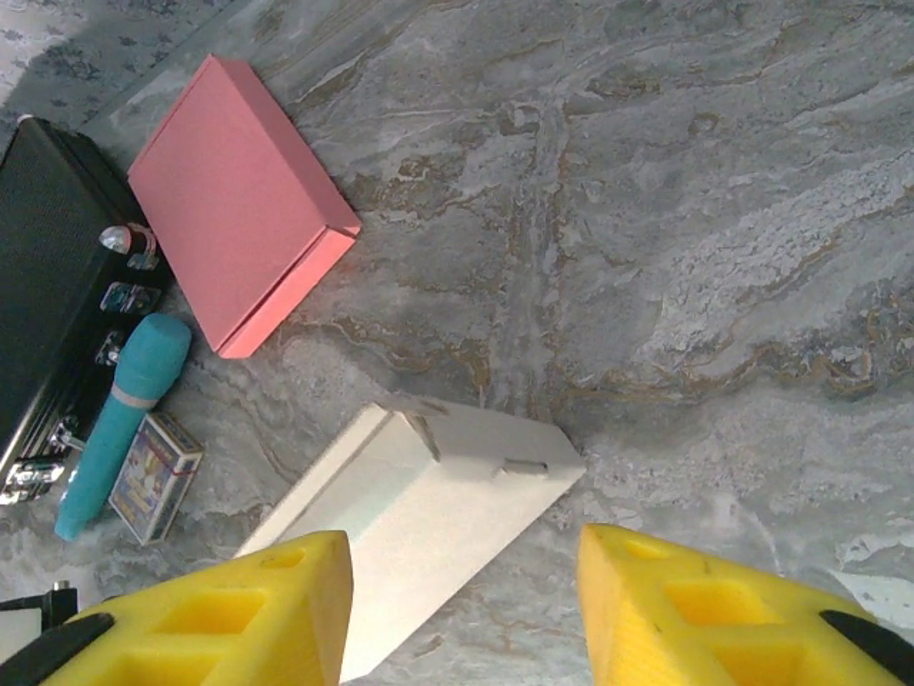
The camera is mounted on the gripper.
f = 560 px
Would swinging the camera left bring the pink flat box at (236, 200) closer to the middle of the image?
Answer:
Yes
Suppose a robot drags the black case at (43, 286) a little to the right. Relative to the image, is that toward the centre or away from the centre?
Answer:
Toward the centre
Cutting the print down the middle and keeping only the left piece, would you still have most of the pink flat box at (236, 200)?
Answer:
Yes
